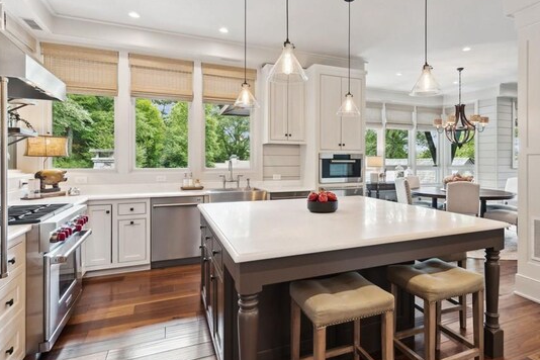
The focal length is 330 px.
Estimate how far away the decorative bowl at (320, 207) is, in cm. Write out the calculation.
Endpoints: (307, 206), (337, 206)
True span: about 21.6 cm
Apparent span = 337 - 307 = 30 px
Depth = focal length * true span / apparent span = 330 * 21.6 / 30 = 237.6 cm
